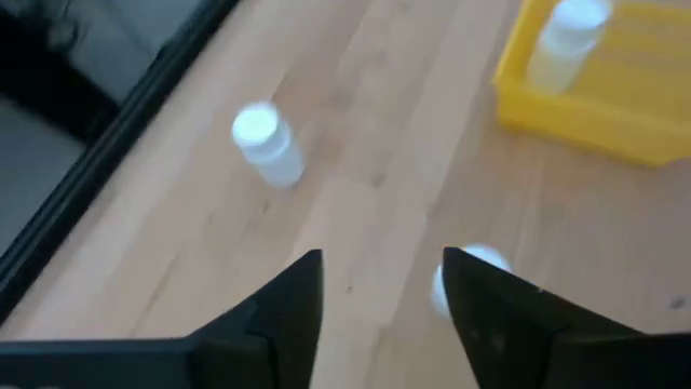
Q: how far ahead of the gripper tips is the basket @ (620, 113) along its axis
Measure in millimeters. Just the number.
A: 150
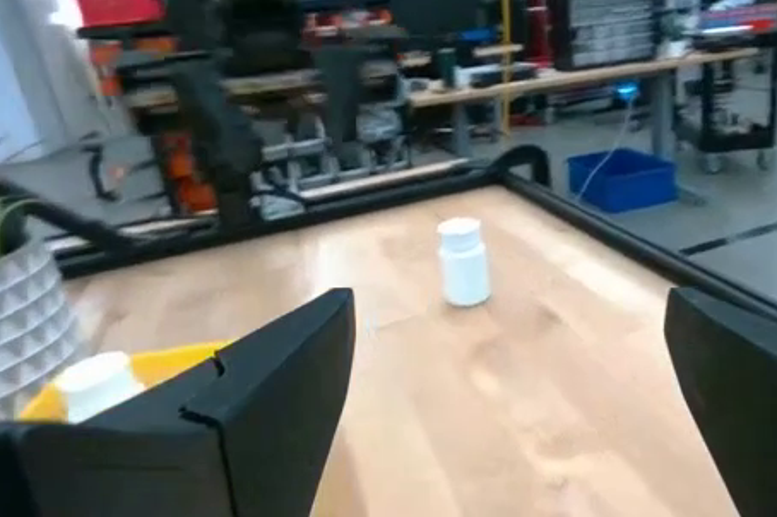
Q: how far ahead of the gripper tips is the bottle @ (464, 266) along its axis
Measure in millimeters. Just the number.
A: 333
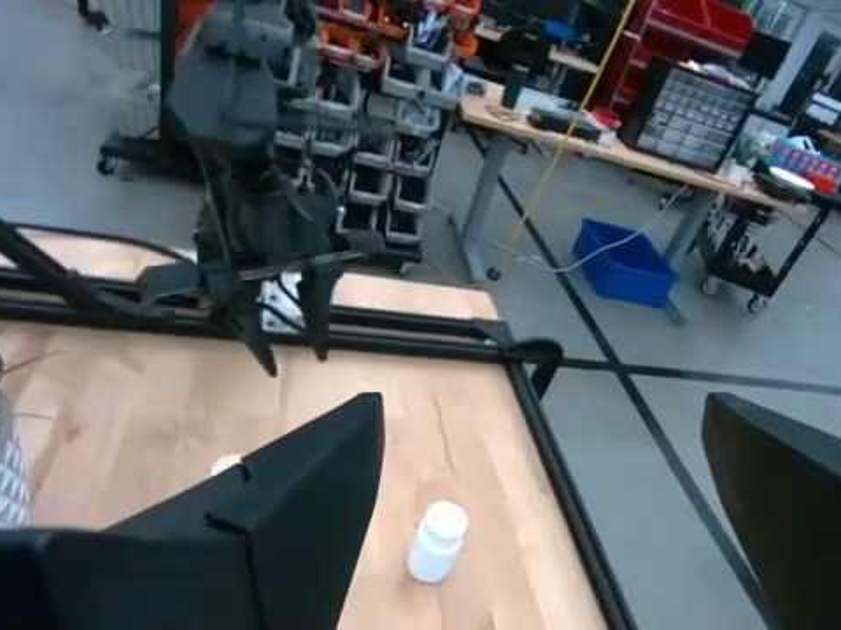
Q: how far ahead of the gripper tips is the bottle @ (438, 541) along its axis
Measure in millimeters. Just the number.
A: 289
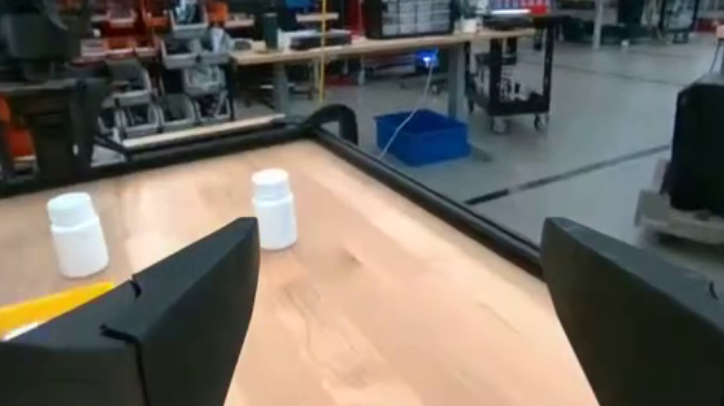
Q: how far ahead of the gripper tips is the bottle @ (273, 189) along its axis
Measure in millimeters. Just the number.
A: 328
